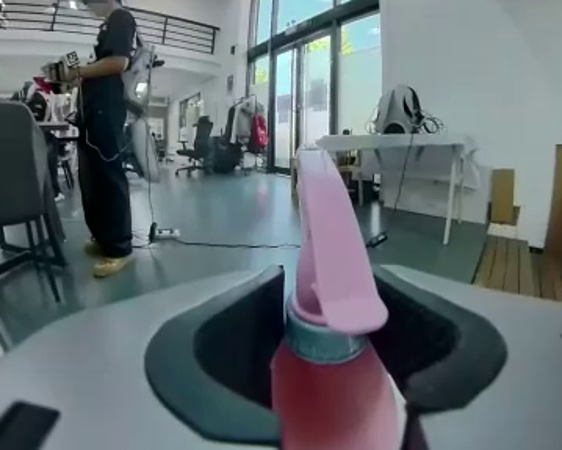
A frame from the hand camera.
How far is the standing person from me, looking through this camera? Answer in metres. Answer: 1.01
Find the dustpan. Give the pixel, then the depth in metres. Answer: Not in frame
